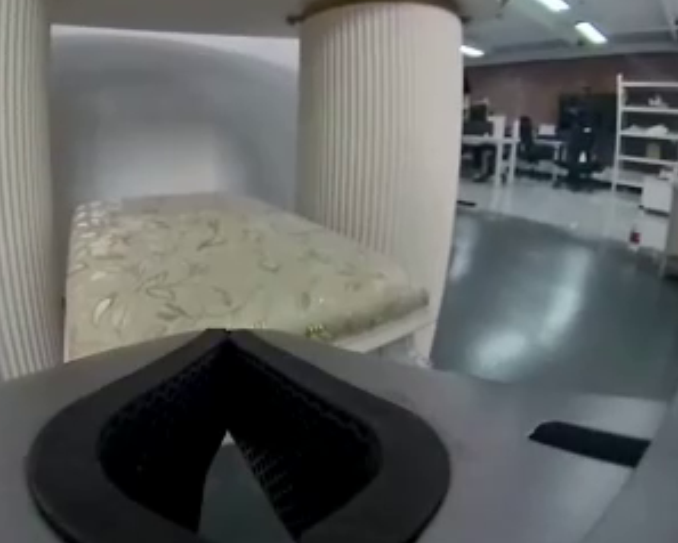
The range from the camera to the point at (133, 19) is 403 mm.
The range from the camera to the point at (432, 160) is 519 mm.
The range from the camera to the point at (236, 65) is 694 mm.
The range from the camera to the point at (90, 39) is 456 mm.
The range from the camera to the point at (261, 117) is 798 mm.
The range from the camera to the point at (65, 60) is 443 mm.
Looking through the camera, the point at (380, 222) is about 544 mm away.
